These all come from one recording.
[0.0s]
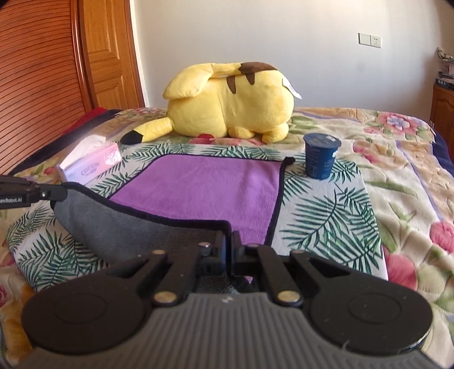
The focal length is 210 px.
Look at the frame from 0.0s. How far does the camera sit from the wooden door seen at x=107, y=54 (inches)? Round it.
49 inches

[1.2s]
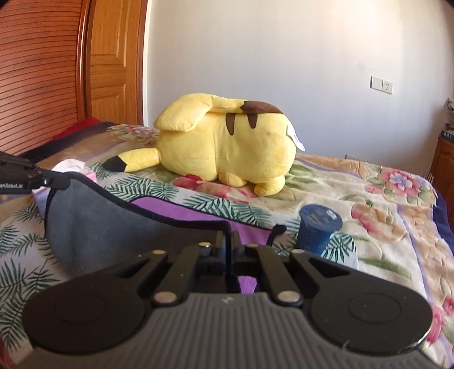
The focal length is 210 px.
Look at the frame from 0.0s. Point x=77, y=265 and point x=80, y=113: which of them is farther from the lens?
Point x=80, y=113

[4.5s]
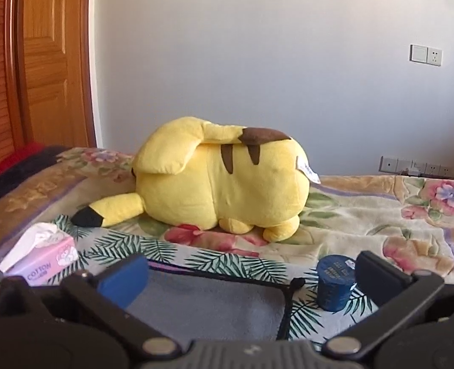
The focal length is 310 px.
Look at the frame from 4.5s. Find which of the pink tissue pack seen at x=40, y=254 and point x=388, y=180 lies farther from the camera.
Point x=388, y=180

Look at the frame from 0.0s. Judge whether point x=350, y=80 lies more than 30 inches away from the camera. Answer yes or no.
Yes

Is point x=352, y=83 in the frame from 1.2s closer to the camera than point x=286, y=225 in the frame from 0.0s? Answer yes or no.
No

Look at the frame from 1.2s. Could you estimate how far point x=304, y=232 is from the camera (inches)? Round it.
11 inches

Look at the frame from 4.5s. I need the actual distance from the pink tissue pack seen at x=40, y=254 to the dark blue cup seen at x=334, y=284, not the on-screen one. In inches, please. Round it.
18 inches

